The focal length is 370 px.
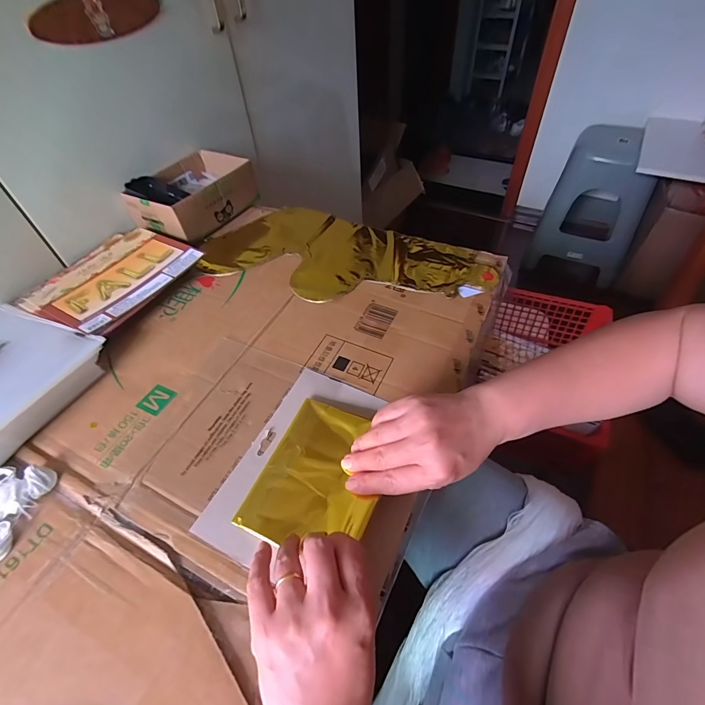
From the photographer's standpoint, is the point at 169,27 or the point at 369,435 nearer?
the point at 369,435

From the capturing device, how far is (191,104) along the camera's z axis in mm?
751

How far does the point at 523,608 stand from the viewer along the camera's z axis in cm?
34.0

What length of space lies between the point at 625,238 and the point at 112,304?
2020 mm

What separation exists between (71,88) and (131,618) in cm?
86.6

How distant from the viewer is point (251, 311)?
0.496 meters

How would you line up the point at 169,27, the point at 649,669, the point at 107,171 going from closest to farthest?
the point at 649,669
the point at 169,27
the point at 107,171

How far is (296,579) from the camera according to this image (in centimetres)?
24.0

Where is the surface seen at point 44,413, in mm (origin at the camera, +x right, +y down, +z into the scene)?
(-335, 66, 403)

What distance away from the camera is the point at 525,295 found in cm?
89.7

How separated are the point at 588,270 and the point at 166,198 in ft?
6.391

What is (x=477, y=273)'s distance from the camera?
52.5 centimetres

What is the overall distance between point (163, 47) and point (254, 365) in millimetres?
649

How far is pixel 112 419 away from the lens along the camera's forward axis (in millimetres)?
402

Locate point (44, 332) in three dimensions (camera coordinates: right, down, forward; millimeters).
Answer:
(-380, -24, 458)

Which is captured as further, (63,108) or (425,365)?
(63,108)

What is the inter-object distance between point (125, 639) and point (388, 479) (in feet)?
0.747

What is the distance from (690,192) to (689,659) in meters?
1.929

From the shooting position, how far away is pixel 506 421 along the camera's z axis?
315 millimetres

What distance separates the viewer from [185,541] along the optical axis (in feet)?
1.041

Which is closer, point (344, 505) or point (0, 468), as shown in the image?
point (344, 505)

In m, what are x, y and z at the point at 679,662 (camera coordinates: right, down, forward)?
(0.161, 0.152, 0.182)

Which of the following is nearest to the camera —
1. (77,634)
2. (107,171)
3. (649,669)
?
(649,669)
